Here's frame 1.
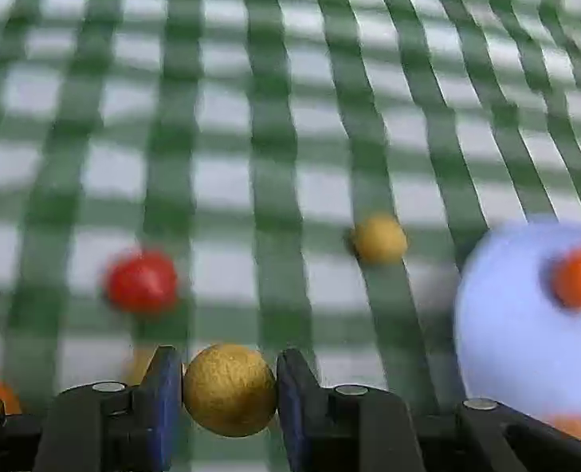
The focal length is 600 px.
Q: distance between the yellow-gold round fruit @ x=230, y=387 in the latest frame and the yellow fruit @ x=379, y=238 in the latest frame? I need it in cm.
19.9 cm.
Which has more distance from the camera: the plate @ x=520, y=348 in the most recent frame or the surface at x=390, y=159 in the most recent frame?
The surface at x=390, y=159 in the most recent frame.
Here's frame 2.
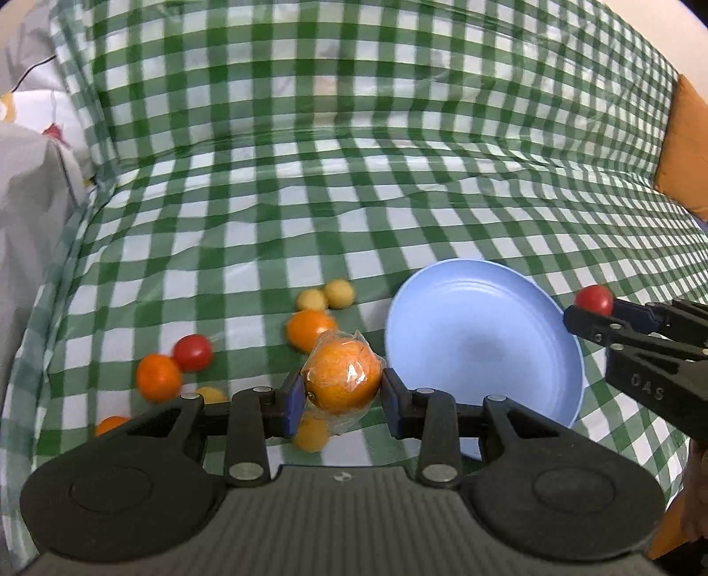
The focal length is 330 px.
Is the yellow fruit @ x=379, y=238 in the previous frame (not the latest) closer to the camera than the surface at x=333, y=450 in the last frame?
No.
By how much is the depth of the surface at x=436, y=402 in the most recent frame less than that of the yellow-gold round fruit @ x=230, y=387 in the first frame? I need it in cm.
4.5 cm.
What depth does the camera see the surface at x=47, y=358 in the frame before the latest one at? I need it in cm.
24.5 cm.
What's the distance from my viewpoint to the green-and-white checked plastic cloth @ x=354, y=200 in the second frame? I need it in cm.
38.9 cm.
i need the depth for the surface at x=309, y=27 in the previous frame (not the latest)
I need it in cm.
44.0 cm.
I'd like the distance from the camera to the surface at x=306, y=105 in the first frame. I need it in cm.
38.5 cm.
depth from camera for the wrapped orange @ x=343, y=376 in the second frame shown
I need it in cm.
13.7 cm.
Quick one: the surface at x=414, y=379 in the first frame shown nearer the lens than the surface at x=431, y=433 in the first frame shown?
No.
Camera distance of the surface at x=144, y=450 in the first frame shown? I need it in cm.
9.8 cm.
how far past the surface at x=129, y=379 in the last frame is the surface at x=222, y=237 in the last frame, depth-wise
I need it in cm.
10.0 cm.
